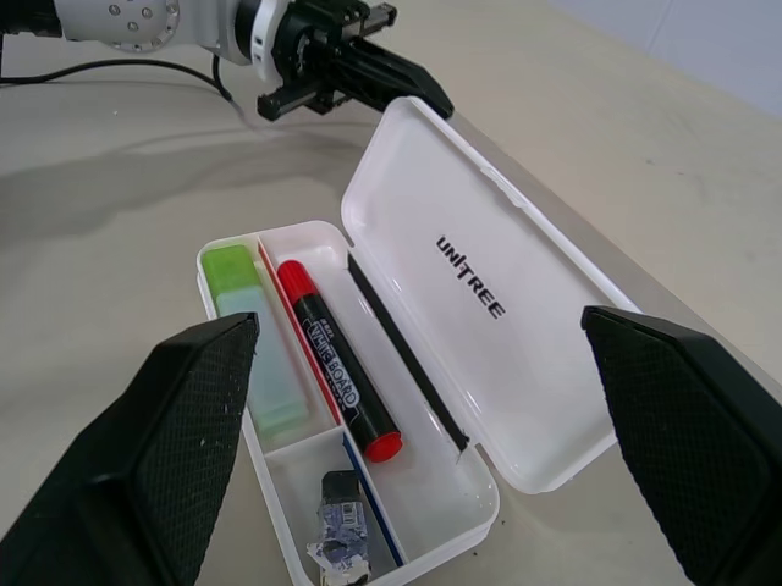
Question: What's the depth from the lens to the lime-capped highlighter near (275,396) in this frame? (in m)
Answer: roughly 0.234 meters

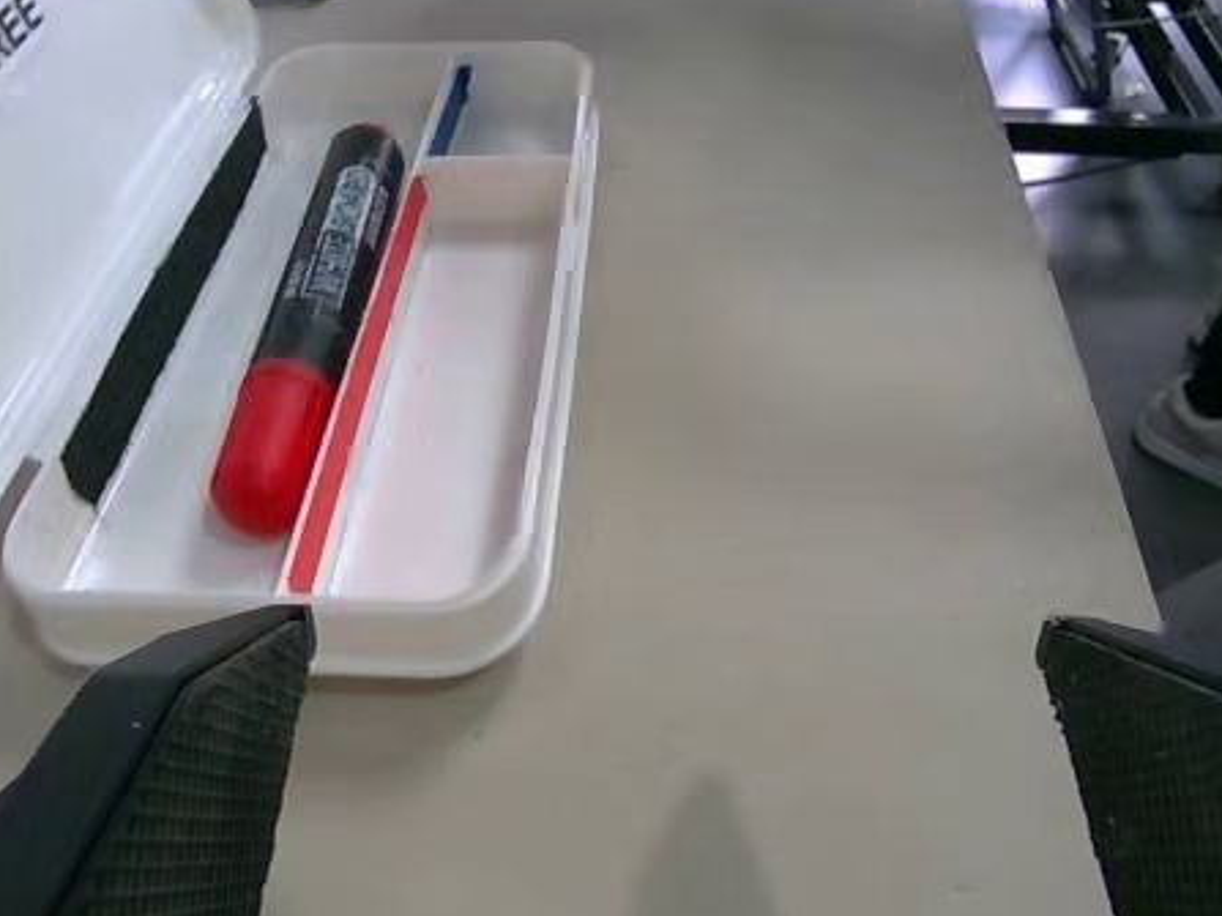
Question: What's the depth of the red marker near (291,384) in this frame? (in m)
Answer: roughly 0.181 meters

